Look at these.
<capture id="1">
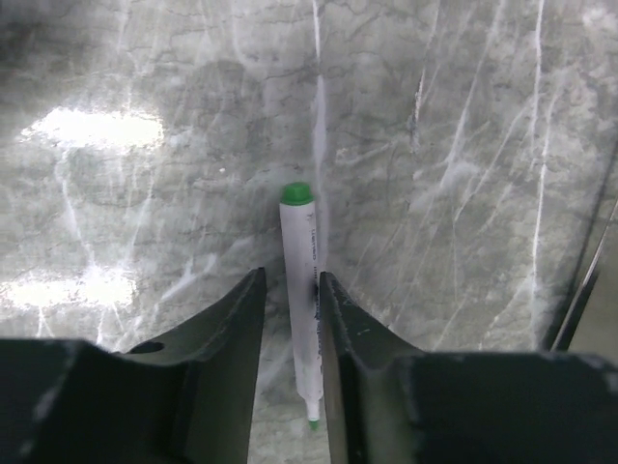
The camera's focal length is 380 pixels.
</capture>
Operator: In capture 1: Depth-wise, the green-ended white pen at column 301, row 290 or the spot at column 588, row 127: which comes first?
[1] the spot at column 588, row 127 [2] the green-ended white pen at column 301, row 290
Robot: 2
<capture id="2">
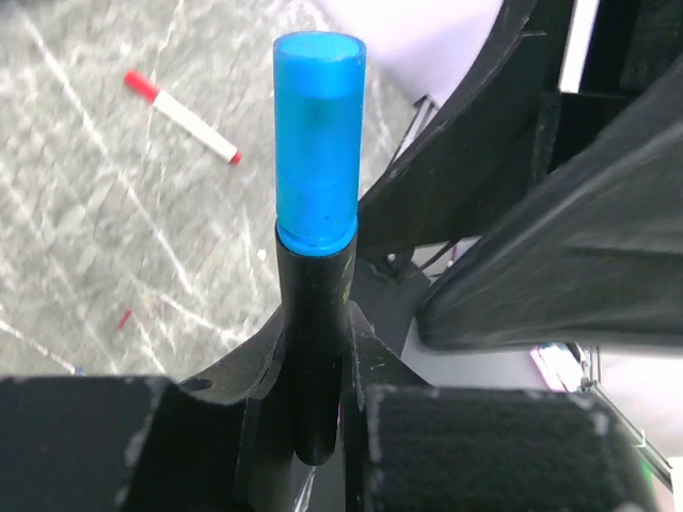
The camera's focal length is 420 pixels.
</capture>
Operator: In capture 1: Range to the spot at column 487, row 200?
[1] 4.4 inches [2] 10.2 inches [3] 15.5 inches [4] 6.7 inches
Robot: 4
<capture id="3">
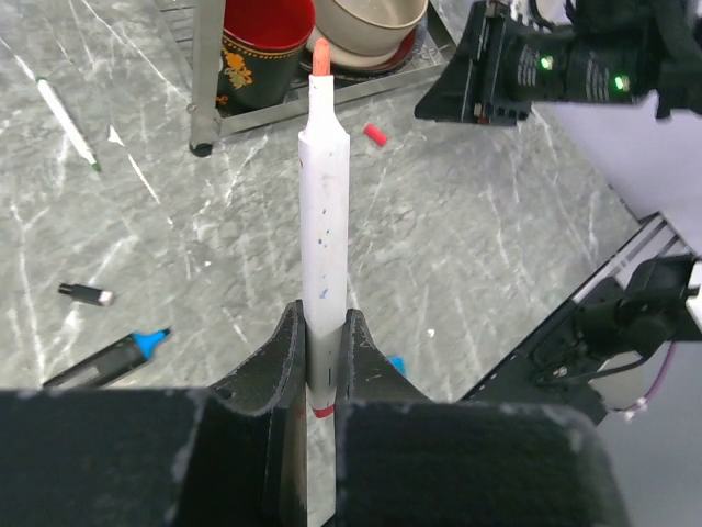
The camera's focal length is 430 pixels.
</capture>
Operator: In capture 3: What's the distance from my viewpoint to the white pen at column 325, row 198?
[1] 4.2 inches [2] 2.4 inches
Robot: 1
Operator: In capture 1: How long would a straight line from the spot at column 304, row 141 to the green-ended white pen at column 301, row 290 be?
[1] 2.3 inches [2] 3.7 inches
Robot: 1
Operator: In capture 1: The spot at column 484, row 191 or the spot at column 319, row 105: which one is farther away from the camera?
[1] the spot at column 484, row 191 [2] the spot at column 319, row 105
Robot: 1
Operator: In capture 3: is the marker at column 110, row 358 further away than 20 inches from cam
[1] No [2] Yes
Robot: 1
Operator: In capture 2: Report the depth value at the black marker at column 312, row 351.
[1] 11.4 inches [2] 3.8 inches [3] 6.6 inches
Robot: 2
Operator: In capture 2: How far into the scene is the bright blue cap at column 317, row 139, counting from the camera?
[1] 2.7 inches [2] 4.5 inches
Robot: 1
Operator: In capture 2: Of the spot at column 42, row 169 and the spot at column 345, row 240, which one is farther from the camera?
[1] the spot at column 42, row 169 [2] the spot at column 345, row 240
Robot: 1
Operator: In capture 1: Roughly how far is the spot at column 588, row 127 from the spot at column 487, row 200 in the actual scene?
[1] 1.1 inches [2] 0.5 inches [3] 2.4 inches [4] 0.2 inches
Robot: 3
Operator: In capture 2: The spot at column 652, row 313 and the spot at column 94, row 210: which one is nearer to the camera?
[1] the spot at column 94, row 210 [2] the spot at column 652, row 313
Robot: 2
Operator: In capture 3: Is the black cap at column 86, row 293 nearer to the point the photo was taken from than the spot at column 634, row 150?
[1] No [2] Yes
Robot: 2
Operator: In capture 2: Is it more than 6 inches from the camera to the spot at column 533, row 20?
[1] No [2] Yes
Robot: 1
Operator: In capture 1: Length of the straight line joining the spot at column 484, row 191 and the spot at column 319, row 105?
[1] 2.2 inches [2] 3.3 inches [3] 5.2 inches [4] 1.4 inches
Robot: 2
